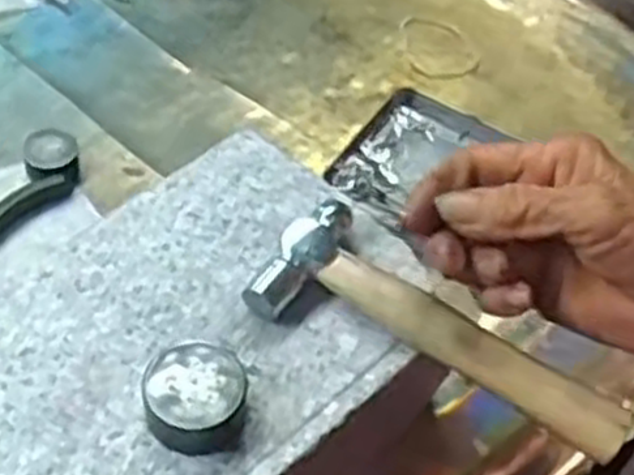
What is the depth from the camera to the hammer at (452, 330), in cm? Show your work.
Opposite edges: (281, 232), (605, 464)
Actual size across the view ≈ 15.8 cm
Apparent size = √((605 - 281)² + (464 - 232)²) = 398 px
Focal length ≈ 990 px
Distance = focal length · actual size / apparent size = 990 · 15.8 / 398 = 39.3 cm
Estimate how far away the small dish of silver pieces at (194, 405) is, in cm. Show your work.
Opposite edges: (194, 340), (194, 456)
Actual size across the view ≈ 4.3 cm
Apparent size = 456 - 340 = 116 px
Distance = focal length · actual size / apparent size = 990 · 4.3 / 116 = 36.7 cm
